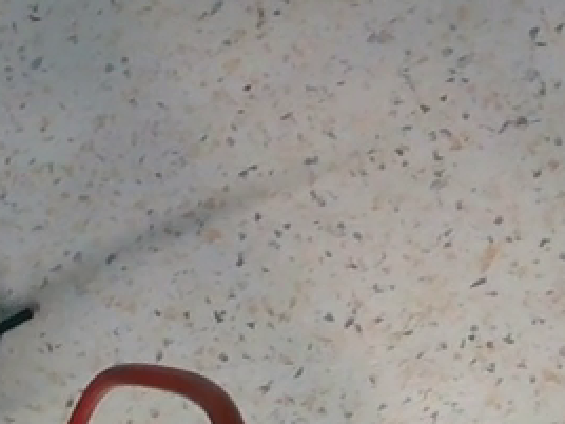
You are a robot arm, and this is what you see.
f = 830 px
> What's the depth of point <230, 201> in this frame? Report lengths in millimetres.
Around 231 mm.
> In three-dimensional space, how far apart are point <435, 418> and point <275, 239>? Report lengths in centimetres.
About 7 cm, straight-line.
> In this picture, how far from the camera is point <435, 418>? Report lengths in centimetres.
Point <435, 418> sits about 23 cm away.
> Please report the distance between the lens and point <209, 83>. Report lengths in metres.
0.23 m or so.
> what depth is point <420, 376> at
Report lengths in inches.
It's 9 in away.
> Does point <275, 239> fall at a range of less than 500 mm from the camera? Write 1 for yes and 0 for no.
1
